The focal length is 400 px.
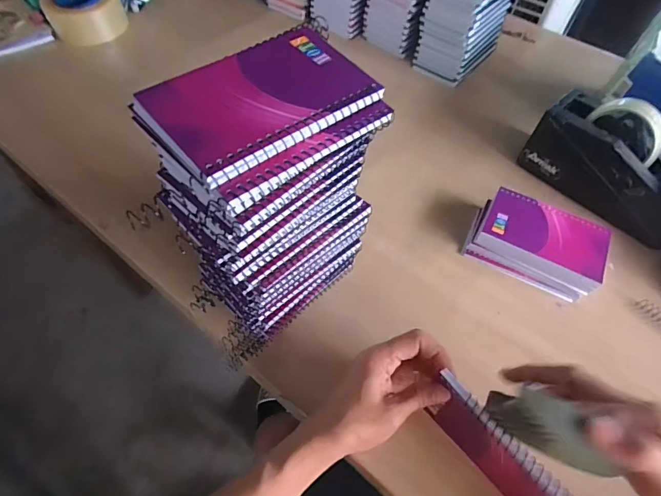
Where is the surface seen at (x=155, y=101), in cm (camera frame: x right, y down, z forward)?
(-9.9, -8.3, 22.4)

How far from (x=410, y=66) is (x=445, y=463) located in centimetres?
62.8

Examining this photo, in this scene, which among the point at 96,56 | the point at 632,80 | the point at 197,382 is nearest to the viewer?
the point at 632,80

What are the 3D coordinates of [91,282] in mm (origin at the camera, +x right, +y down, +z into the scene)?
(-914, 132, 1516)

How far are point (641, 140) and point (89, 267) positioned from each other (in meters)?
1.650

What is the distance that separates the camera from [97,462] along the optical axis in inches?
48.75

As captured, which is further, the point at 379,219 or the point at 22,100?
the point at 22,100

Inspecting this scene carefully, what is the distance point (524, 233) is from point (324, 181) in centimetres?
27.4

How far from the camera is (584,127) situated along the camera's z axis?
1.569 feet

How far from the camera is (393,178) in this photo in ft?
1.759

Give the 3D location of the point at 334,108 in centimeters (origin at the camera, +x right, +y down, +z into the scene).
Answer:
(0.2, -8.2, 23.4)

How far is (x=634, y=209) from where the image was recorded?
0.488m

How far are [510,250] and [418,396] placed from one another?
212mm

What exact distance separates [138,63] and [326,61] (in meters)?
0.682

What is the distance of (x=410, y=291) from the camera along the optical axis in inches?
17.60

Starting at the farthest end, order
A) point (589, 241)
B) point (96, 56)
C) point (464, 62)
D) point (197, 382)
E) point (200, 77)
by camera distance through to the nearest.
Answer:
point (197, 382) → point (96, 56) → point (464, 62) → point (589, 241) → point (200, 77)

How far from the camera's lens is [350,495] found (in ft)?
1.657

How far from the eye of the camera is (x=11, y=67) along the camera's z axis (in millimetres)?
654

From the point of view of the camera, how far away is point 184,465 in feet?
3.811

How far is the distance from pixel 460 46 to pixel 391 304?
45.1cm

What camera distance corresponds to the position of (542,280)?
0.445 metres

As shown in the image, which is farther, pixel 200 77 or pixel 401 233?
pixel 401 233

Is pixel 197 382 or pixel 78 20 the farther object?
pixel 197 382
